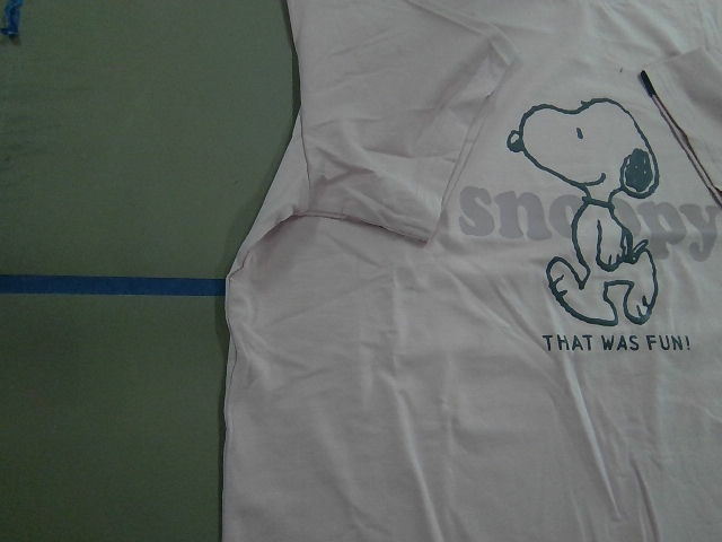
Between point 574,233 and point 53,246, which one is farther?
point 574,233

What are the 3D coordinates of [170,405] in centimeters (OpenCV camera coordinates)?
(-10.1, 7.0, 27.8)

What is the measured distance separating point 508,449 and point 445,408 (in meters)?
0.045

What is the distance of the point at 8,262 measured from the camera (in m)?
0.279

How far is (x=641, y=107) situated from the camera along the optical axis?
1.311 feet

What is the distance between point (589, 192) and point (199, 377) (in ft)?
0.938

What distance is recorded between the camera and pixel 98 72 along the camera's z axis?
1.032 ft

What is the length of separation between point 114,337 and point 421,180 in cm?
20.5

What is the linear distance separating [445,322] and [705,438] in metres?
0.192

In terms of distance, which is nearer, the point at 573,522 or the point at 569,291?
the point at 573,522

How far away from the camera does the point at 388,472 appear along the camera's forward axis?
292 millimetres

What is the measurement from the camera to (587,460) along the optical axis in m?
0.319

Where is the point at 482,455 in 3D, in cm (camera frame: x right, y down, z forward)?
(7.0, 10.6, 30.6)

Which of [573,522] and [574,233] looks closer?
[573,522]

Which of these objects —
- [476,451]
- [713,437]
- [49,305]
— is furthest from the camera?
[713,437]

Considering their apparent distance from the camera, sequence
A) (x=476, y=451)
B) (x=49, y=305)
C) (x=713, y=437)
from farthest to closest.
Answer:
(x=713, y=437) → (x=476, y=451) → (x=49, y=305)

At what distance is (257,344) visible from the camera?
0.964 ft

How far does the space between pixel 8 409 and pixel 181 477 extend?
0.092 m

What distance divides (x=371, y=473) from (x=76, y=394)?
0.161 meters

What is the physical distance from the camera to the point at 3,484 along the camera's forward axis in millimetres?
253

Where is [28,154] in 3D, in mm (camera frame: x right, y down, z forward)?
(-187, -68, 295)

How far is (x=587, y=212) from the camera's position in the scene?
0.364 meters

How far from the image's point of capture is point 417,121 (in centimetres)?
35.3
